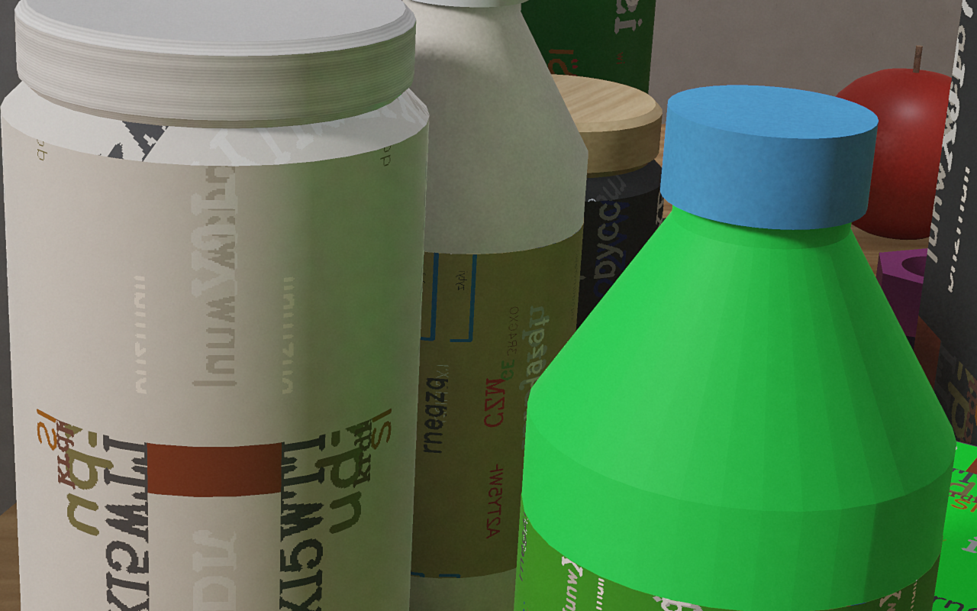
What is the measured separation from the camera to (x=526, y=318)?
1.338ft

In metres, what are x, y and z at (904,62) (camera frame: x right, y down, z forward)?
(0.893, -0.522, 4.000)

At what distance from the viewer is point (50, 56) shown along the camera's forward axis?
31.8 centimetres

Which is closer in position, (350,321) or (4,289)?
(350,321)

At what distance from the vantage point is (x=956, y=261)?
45.2cm

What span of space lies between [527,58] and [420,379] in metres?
0.07

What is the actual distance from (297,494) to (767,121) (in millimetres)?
123

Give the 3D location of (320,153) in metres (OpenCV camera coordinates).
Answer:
(-0.029, -0.026, 0.319)

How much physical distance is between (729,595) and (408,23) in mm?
130

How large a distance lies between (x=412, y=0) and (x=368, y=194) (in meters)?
0.09

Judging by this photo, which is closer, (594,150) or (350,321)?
(350,321)

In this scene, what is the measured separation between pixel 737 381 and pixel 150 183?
111mm

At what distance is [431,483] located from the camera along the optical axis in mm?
415

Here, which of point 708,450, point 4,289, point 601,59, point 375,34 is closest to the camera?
point 708,450

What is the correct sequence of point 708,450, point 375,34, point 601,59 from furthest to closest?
point 601,59, point 375,34, point 708,450

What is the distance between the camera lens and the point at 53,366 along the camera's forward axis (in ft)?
1.10

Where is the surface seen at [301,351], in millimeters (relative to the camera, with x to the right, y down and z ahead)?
(-33, 8, 329)

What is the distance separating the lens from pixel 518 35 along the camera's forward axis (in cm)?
40.3

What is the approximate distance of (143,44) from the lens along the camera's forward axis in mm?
309

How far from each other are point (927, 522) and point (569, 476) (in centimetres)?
5.2

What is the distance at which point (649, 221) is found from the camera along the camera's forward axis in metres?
0.50

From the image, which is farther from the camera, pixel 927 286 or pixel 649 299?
pixel 927 286

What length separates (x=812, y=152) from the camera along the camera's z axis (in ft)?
0.83
